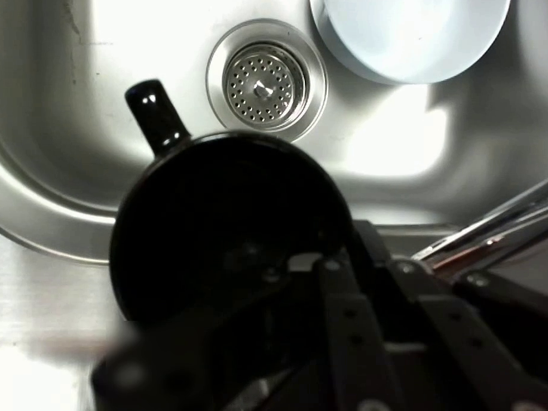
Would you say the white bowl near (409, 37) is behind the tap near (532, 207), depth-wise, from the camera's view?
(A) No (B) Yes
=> B
